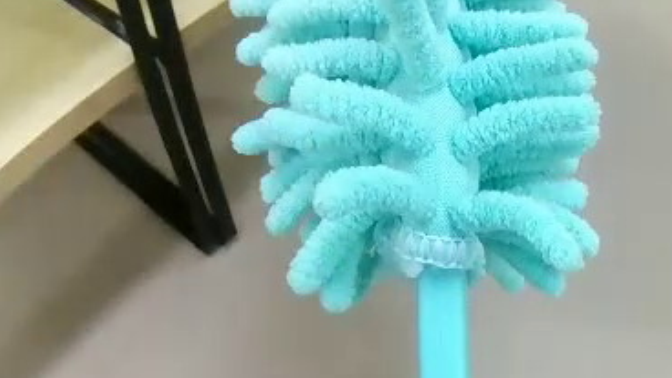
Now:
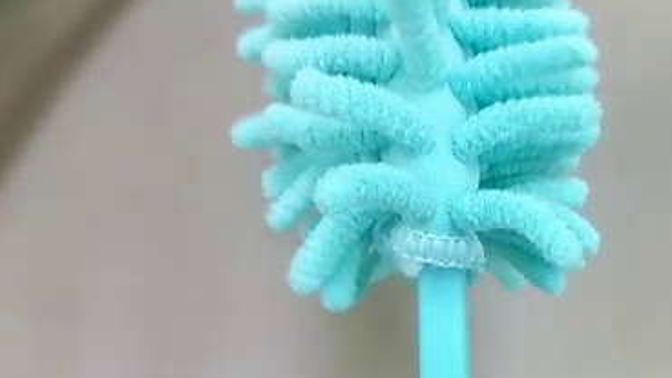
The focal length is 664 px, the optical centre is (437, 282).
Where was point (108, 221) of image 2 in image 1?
hidden
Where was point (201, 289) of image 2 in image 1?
hidden
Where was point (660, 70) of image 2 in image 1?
out of view
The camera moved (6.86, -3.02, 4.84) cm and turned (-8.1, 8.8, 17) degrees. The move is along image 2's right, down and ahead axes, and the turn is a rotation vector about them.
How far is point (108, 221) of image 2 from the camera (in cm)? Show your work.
Match in image 1: hidden, so can't triangulate
Depth ≈ 34.2 cm
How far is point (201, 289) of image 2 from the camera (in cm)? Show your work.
Match in image 1: hidden, so can't triangulate
Depth ≈ 33.4 cm
